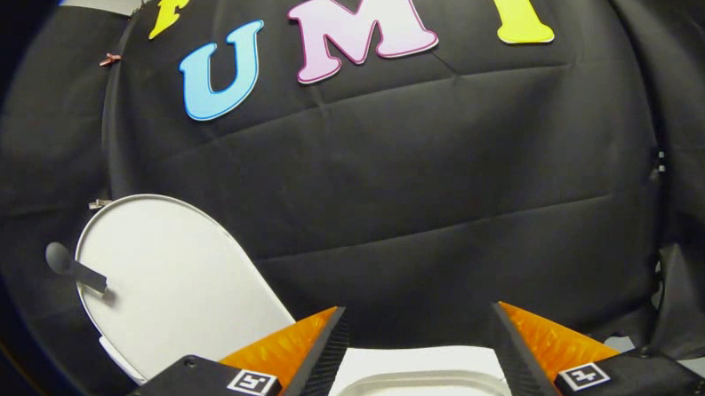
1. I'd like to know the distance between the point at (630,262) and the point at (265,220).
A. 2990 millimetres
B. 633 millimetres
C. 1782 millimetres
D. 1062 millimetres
D
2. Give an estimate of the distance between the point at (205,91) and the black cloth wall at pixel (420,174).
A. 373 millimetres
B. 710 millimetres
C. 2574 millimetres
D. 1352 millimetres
B
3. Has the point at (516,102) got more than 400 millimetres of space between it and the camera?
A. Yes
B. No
A
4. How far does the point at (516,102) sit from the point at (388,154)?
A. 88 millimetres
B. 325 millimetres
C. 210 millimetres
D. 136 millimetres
B
